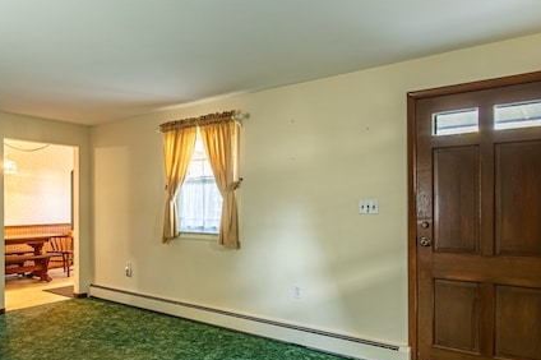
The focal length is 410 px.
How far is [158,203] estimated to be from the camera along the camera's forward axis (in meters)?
4.88

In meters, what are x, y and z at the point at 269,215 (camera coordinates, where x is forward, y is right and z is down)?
(3.94, -0.01, 0.34)

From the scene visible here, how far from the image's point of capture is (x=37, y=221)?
25.9ft

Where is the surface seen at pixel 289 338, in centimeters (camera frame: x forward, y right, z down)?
(369, 17, 146)

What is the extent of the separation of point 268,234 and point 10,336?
2.71 m

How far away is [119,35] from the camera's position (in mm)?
2684

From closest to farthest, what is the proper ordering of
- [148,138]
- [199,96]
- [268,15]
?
[268,15]
[199,96]
[148,138]

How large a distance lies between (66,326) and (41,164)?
4991 millimetres

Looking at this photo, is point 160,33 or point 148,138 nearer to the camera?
point 160,33

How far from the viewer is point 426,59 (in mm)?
3200

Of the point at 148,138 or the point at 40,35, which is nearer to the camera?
the point at 40,35

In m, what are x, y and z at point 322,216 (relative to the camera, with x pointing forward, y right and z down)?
(3.62, 0.45, 0.33)

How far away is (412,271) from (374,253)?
0.33 m

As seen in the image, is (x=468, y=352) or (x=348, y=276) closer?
(x=468, y=352)

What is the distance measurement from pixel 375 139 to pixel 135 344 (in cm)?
278

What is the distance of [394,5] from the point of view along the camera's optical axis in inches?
93.7

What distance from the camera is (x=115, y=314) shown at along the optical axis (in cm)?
462

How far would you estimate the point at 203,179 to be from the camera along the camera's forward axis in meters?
4.53

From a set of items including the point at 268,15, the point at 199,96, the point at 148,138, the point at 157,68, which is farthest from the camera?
the point at 148,138

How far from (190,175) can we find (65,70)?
5.64ft

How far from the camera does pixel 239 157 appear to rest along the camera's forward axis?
4.17 meters

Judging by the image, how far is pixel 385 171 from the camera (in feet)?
10.9

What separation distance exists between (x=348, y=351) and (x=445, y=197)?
148 centimetres
